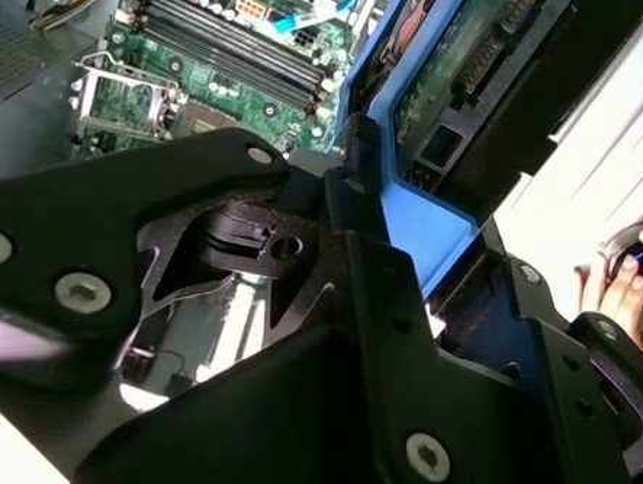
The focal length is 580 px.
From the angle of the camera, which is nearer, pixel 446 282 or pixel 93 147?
pixel 446 282

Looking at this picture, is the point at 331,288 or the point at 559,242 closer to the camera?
the point at 331,288

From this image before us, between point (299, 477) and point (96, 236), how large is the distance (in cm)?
4.0

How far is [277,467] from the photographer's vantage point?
2.59 inches

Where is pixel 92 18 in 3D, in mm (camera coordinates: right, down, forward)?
(-165, -161, 419)

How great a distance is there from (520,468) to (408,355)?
0.022 metres

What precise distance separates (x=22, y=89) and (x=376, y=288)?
0.329 meters

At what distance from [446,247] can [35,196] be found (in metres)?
0.088

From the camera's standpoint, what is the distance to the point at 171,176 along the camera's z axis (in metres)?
0.094

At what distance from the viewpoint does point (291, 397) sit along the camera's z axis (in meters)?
0.074

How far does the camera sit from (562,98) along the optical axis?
116mm

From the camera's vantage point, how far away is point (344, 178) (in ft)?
0.394

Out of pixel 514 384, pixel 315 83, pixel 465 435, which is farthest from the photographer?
pixel 315 83

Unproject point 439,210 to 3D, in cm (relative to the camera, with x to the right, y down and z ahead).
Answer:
(2.7, -0.7, 12.8)

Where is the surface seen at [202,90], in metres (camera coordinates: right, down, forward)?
(-0.088, -0.113, 0.431)

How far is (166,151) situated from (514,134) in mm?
73

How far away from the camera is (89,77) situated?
41.0 centimetres

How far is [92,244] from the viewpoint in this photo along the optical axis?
7.6 cm

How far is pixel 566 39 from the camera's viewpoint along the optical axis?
0.361 feet

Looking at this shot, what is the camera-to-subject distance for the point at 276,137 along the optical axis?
446 millimetres

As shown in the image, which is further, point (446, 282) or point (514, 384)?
point (446, 282)

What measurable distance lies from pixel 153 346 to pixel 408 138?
1.004 ft

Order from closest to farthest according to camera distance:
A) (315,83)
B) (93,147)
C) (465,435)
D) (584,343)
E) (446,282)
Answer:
(465,435) < (584,343) < (446,282) < (315,83) < (93,147)
